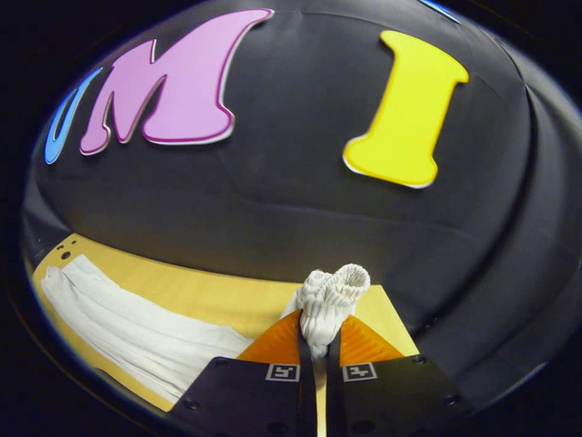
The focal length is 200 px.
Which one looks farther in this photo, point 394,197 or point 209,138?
point 394,197

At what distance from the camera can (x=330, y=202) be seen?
345 millimetres

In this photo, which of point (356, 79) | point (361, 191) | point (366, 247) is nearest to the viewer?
point (356, 79)

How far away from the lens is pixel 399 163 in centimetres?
29.7

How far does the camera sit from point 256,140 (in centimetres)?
28.1

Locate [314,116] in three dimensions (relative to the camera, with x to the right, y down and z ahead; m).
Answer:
(0.030, -0.172, 0.259)

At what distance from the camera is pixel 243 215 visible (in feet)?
1.21

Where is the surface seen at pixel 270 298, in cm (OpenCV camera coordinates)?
(-5.3, 21.1, 43.0)

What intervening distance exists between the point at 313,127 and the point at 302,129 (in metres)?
0.02

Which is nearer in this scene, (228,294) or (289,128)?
(289,128)

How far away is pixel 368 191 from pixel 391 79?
233 mm

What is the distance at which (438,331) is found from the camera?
15.75 inches

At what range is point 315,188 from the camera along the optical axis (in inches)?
12.95

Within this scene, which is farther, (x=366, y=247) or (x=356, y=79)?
(x=366, y=247)

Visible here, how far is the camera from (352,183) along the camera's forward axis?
0.32m

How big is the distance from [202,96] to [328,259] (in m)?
0.45

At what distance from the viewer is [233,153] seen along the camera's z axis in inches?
11.57

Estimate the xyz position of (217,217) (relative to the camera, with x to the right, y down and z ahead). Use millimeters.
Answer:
(-144, -2, 372)

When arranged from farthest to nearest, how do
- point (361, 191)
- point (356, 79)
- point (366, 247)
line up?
point (366, 247)
point (361, 191)
point (356, 79)

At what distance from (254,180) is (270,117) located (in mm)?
120

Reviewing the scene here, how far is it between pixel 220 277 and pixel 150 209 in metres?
0.26

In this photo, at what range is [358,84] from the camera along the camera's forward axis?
22.4cm

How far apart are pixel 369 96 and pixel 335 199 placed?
0.21 m
